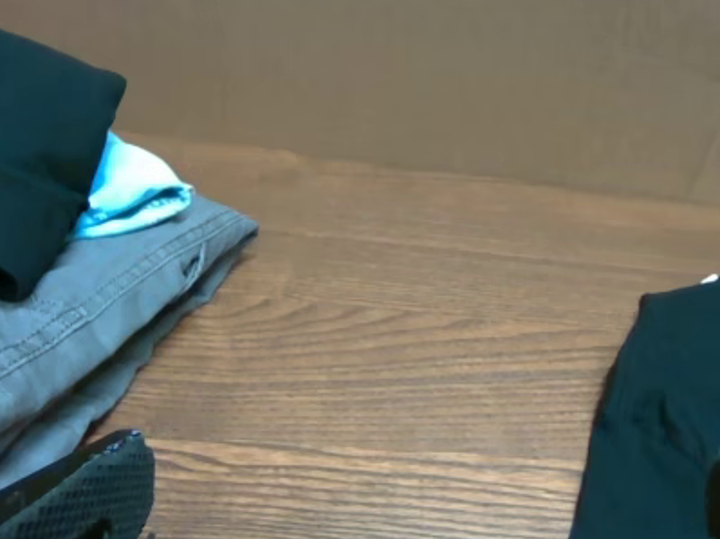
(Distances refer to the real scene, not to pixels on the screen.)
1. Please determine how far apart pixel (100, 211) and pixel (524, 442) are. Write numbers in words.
twenty-seven centimetres
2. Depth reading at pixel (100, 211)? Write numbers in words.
thirty-five centimetres
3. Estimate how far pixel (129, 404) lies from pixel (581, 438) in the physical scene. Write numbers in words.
twenty-four centimetres
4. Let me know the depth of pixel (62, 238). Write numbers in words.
thirty-two centimetres
